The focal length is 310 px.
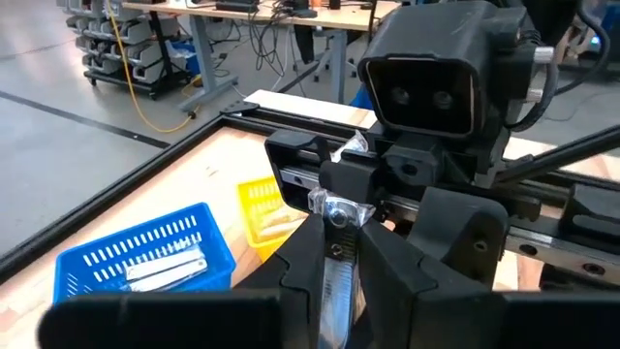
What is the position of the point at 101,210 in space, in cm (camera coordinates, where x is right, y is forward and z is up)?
(-29.6, 43.5, -4.7)

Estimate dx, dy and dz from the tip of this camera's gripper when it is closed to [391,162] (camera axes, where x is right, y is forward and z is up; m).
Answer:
(0.028, 0.043, 0.026)

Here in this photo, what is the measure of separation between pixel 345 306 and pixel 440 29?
10.9 cm

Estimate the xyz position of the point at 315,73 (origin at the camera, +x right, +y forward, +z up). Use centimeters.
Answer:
(2.7, 306.1, 101.7)

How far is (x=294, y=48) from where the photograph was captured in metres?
3.270

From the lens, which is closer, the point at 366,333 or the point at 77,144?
the point at 366,333

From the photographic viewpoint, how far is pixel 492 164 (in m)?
0.146

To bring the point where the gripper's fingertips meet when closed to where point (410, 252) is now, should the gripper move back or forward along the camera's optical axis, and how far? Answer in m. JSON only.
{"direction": "back", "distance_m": 0.034}

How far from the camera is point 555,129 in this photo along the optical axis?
2.308 m

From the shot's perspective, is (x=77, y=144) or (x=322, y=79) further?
(x=322, y=79)

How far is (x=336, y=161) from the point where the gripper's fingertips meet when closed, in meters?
0.058

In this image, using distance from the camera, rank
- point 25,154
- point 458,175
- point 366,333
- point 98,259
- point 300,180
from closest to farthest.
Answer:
point 366,333, point 458,175, point 300,180, point 98,259, point 25,154

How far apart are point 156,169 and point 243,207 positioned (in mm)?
225

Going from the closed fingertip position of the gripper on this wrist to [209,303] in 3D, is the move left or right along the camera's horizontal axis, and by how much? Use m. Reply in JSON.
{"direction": "left", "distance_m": 0.022}

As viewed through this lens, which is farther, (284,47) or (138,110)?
(284,47)

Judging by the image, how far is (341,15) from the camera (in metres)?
1.764

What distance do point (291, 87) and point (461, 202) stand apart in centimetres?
290.4

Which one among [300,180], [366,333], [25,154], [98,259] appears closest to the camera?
[366,333]

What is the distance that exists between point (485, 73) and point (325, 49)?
10.873 ft

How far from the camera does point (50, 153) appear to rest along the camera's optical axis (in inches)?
84.52

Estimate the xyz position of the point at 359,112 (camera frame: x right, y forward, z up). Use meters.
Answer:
(0.099, 0.654, 0.134)

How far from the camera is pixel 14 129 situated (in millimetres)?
2413

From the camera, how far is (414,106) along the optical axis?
0.459 ft

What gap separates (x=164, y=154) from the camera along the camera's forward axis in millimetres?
530

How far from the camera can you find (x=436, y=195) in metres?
0.126

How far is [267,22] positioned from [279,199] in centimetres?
167.1

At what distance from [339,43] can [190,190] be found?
1806 millimetres
